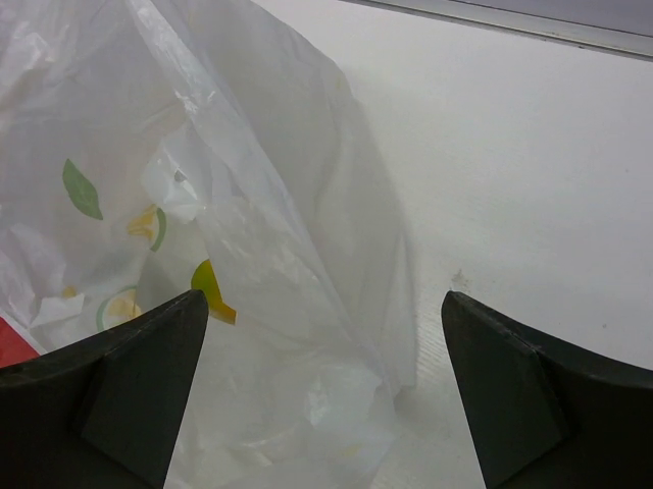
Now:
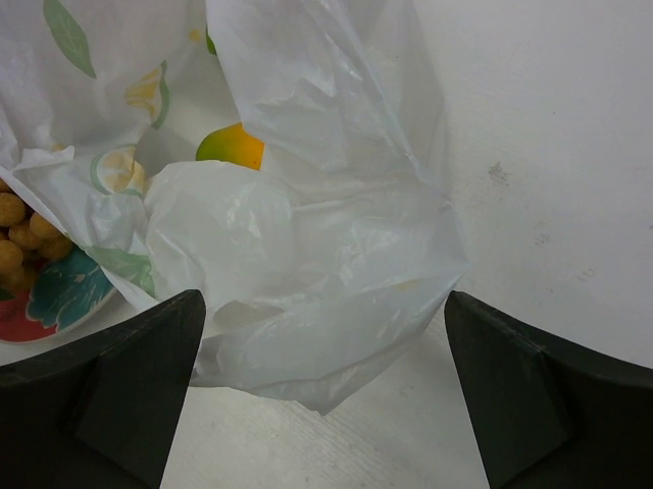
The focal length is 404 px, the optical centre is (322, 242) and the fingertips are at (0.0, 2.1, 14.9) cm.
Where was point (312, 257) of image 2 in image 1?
[283, 406]
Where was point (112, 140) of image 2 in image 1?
[116, 275]
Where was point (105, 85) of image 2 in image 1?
[111, 223]
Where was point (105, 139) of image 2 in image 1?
[110, 273]
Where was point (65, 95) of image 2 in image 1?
[76, 243]
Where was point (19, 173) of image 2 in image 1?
[36, 329]
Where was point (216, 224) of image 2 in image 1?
[203, 383]
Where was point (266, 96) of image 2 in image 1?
[241, 278]
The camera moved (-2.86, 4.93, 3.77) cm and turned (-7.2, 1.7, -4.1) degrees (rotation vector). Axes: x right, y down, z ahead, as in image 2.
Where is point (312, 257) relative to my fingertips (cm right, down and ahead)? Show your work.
Match in image 1: (283, 406)
Lens distortion: small
Without the rotation = (283, 406) rotated by (7.2, -1.7, 4.1) degrees = (263, 347)
Parallax in y = 347 - 257 = 90 px
Pixels from centre = 347 - 242 = 105 px
Depth = (focal length · move down - pixels from centre · move ahead) / parallax = (404 · 4.93 - 105 · 3.77) / 90 = (1991.72 - 395.85) / 90 = 1595.87 / 90 = 17.7 cm
Right of the camera = (x - centre x) · depth / focal length = (312 - 322) · 17.7 / 404 = -0.4 cm
Down from the camera = (y - centre y) · depth / focal length = (257 - 242) · 17.7 / 404 = 0.7 cm
Offset = (right, down, depth) - fingertips = (-0.4, 0.7, 17.7) - (0.0, 2.1, 14.9) = (-0.4, -1.4, 2.8) cm
Between the fingers? no
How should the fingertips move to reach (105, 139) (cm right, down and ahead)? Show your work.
Match in image 1: (110, 273)
Lens distortion: small
Without the rotation = (110, 273) rotated by (7.2, -1.7, 4.1) degrees = (94, 206)
Parallax in y = 206 - 139 = 67 px
Pixels from centre = 206 - 242 = -36 px
Depth = (focal length · move down - pixels from centre · move ahead) / parallax = (404 · 4.93 - (-36) · 3.77) / 67 = (1991.72 - (-135.72)) / 67 = 2127.44 / 67 = 31.8 cm
Right of the camera ≈ -17.3 cm
Down from the camera ≈ -8.3 cm
Offset = (right, down, depth) - fingertips = (-17.3, -8.3, 31.8) - (0.0, 2.1, 14.9) = (-17.3, -10.4, 16.9) cm
Between the fingers? no
